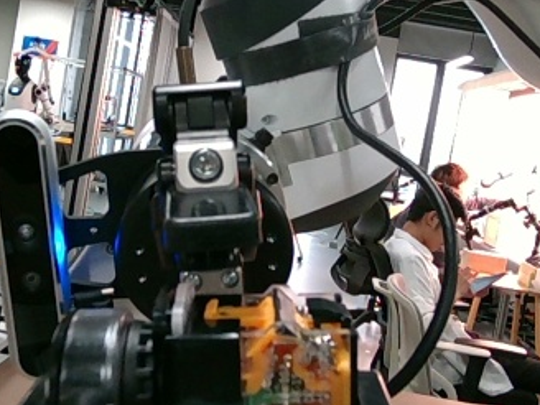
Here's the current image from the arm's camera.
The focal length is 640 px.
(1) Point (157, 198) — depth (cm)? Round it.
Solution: Approximately 22 cm.
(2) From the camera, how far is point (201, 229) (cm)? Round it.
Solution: Approximately 20 cm.
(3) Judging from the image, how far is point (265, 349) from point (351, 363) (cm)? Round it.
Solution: Approximately 2 cm.
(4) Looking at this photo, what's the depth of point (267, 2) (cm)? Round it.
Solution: Approximately 37 cm.
